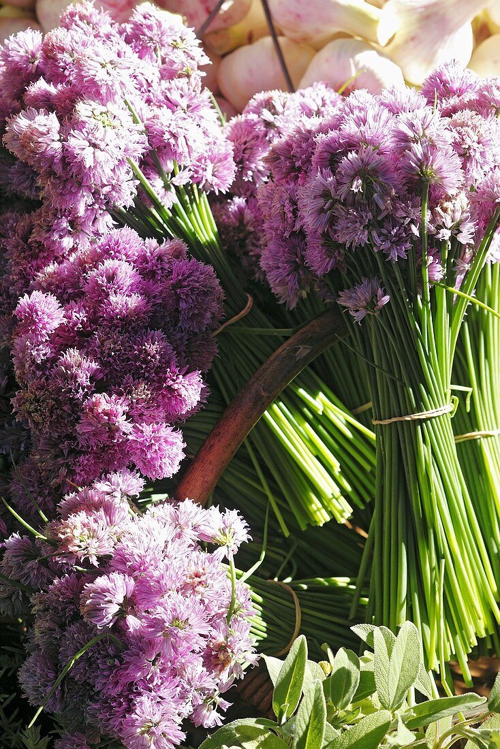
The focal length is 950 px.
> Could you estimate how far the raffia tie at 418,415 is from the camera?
It's roughly 20 in from the lens.
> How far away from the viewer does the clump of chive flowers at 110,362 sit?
I'd say 19 in.
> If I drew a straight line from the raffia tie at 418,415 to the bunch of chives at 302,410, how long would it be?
About 3 in apart.
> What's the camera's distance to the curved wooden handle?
I'd say 20 in.
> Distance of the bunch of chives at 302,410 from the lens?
Depth: 21 in.
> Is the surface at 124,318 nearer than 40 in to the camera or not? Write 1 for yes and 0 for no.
1
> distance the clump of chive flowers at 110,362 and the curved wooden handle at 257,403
~3 in
